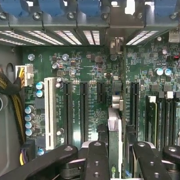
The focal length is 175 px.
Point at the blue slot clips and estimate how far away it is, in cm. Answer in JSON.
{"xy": [88, 3], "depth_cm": 9.0}
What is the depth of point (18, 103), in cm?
20.0
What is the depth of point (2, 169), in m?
0.181
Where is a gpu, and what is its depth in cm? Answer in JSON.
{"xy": [114, 139], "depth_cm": 13.4}
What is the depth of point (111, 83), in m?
0.215
